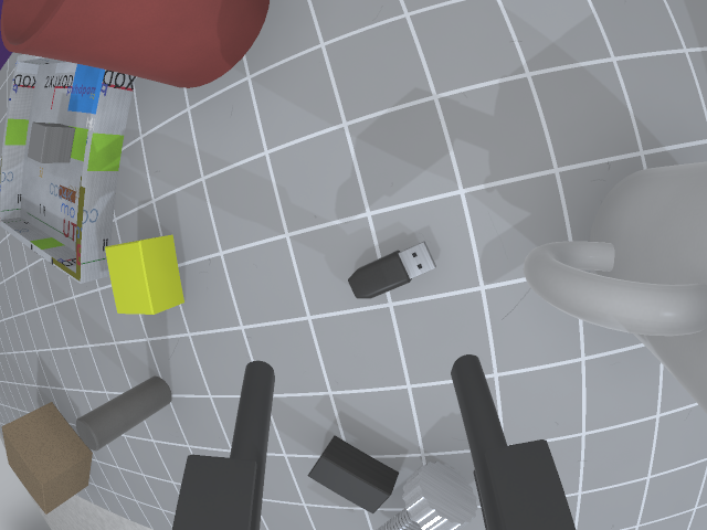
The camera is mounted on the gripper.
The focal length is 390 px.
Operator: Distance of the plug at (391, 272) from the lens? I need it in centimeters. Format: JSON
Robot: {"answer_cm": 16.0}
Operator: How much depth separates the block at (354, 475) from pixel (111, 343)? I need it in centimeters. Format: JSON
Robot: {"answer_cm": 7.2}
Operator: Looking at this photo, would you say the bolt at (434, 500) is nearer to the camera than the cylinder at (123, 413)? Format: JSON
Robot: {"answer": true}
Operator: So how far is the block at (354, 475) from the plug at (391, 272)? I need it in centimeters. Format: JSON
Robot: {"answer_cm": 10.5}
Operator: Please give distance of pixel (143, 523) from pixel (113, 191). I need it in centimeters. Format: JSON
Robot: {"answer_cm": 34.0}
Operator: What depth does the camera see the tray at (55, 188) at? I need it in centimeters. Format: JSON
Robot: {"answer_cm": 23.7}
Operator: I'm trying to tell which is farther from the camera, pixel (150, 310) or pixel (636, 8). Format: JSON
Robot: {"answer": "pixel (150, 310)"}
